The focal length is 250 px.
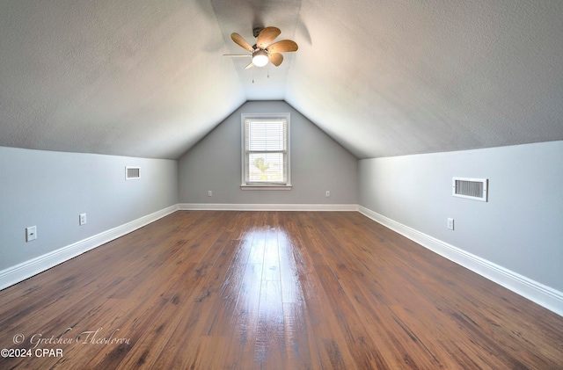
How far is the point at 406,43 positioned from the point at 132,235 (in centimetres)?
383

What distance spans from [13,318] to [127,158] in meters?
2.55

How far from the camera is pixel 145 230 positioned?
12.2ft

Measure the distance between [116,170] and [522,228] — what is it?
14.6ft

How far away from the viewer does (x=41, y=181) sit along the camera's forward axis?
2293 mm

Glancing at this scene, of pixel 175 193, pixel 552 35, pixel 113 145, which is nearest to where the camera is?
pixel 552 35

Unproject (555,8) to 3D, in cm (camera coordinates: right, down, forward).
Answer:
(116, -75, 104)

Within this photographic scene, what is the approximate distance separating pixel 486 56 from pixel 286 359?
1992mm

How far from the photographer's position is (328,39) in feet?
7.78

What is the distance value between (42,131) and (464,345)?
3.36m

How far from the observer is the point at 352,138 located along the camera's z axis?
170 inches

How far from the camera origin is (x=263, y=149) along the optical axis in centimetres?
543

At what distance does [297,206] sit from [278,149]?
1313 millimetres

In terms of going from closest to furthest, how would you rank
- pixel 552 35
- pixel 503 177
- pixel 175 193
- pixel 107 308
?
pixel 552 35
pixel 107 308
pixel 503 177
pixel 175 193

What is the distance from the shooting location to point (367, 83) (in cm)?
249

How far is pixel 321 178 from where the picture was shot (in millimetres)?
5383

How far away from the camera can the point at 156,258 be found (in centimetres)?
257

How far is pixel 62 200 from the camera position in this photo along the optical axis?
8.20ft

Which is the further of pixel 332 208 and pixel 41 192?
pixel 332 208

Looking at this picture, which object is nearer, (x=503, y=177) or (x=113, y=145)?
(x=503, y=177)

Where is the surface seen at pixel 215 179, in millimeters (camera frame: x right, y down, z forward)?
(-1444, -116, 5410)

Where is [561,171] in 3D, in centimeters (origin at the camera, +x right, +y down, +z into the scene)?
(183, -9, 160)

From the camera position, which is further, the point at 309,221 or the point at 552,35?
the point at 309,221
